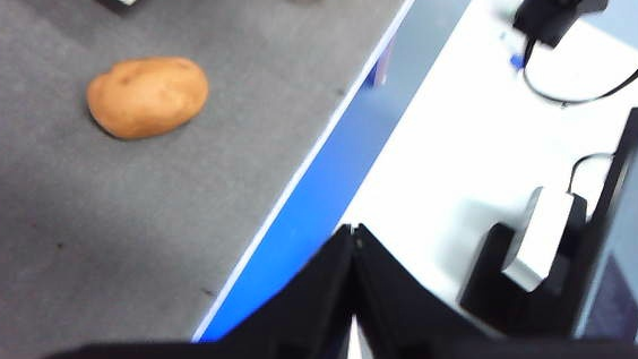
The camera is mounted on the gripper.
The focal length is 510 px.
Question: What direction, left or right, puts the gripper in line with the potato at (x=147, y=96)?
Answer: To bring the tool in line with the potato at (x=147, y=96), nudge it left.

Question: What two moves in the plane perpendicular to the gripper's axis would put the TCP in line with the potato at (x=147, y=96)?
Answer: The sideways and vertical offset from the gripper's axis to the potato at (x=147, y=96) is 16.8 centimeters left and 4.6 centimeters down.

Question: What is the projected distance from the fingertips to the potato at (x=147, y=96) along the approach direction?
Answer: The axial distance from the jaws to the potato at (x=147, y=96) is 29.9 centimeters.

